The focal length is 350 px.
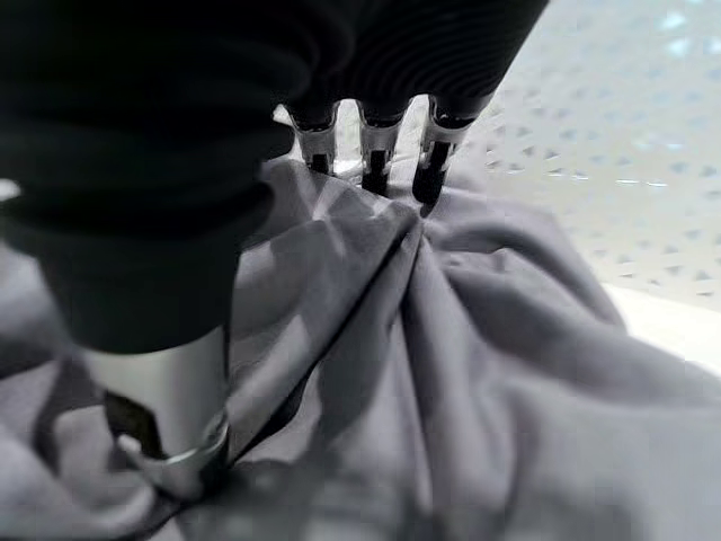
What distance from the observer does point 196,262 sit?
0.061 metres

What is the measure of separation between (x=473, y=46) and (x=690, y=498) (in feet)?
0.524

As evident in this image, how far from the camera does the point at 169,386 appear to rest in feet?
0.263

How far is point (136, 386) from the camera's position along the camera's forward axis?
8.5 centimetres

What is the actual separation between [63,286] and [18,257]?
0.285ft

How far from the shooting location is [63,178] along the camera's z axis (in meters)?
0.052

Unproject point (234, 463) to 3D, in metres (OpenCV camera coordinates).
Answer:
(-0.035, 0.058, 0.117)

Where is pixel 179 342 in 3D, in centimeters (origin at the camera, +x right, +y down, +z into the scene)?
(-3.3, 1.1, 7.3)

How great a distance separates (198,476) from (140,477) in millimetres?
28

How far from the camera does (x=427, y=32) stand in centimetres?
7.6

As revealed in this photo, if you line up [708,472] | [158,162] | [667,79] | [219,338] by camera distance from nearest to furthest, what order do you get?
[158,162] < [219,338] < [708,472] < [667,79]

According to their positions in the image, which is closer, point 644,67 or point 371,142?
point 371,142

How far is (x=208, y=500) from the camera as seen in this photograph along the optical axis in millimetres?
114

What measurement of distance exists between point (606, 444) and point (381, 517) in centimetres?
8.5

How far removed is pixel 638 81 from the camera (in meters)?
0.180

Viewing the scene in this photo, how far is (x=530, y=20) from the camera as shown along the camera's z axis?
0.076 metres

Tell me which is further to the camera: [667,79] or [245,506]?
[667,79]

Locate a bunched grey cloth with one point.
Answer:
[473, 338]
